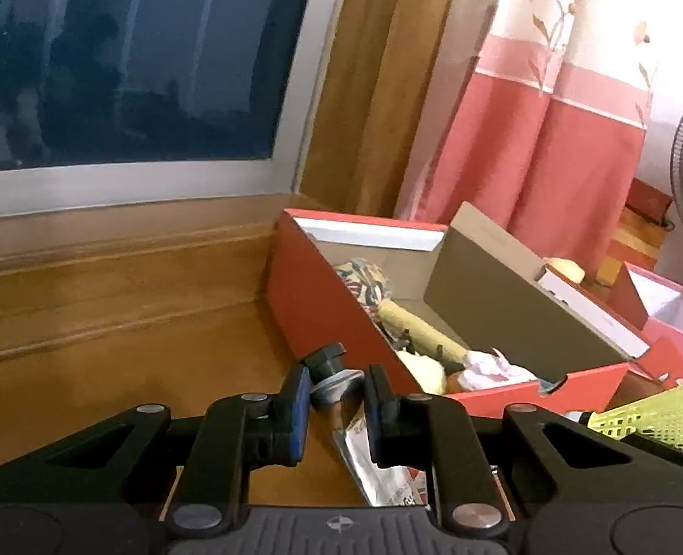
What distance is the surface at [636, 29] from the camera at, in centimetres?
63.5
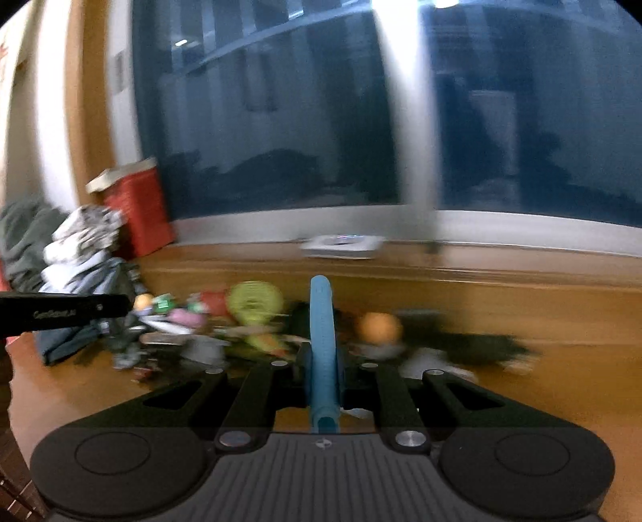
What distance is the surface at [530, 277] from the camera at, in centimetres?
30.1
